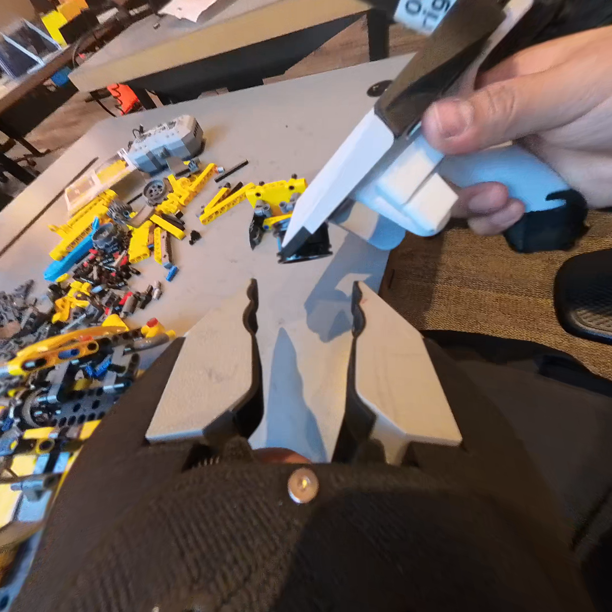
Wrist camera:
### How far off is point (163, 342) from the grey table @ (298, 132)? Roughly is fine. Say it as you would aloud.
twenty-nine centimetres

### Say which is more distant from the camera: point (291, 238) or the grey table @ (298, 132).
the grey table @ (298, 132)

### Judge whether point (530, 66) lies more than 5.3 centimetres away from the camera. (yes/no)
yes

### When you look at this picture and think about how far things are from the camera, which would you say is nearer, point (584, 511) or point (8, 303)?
point (584, 511)

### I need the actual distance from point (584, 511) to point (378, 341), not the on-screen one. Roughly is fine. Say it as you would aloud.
twenty-one centimetres

